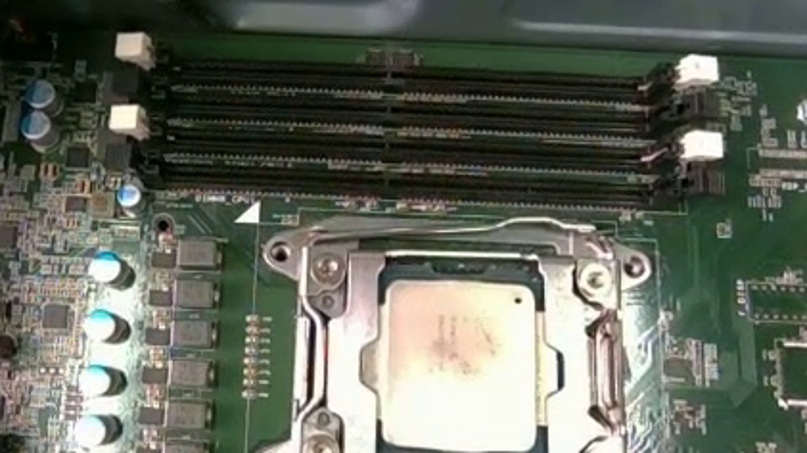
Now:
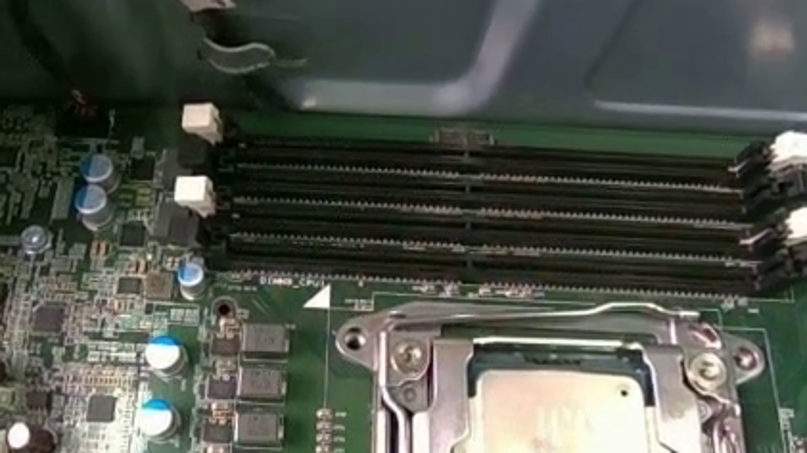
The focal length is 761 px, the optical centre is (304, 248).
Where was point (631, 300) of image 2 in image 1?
[535, 214]
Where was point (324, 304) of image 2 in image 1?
[254, 219]
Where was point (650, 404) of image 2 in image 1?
[541, 309]
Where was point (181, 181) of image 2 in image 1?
[115, 110]
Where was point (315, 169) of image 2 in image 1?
[247, 91]
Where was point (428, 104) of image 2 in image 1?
[356, 24]
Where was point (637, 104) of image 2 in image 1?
[555, 24]
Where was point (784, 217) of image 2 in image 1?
[679, 138]
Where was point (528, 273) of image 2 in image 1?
[442, 190]
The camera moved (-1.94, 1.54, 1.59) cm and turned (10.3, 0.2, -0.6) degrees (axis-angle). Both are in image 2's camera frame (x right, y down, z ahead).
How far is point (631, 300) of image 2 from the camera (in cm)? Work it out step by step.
Same point in image 1: (535, 214)
Lens distortion: small
Without the rotation = (535, 214) rotated by (-10.3, -0.2, 0.6) degrees = (534, 354)
Parallax in x = 534 − 631 = -97 px
Pixels from centre = 534 − 304 = 230 px
Depth = (focal length × move right − pixels from centre × move ahead) ÷ parallax = (761 × (-1.94) − 230 × 1.59) ÷ (-97) = (-1476.34 − 365.7) ÷ (-97) = -1842.04 ÷ (-97) = 19.0 cm
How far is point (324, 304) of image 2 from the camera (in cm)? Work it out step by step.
Same point in image 1: (254, 219)
Lens distortion: small
Without the rotation = (254, 219) rotated by (-10.3, -0.2, 0.6) degrees = (250, 356)
Parallax in x = 250 − 324 = -74 px
Pixels from centre = 250 − 304 = -54 px
Depth = (focal length × move right − pixels from centre × move ahead) ÷ parallax = (761 × (-1.94) − (-54) × 1.59) ÷ (-74) = (-1476.34 − (-85.86)) ÷ (-74) = -1390.48 ÷ (-74) = 18.8 cm
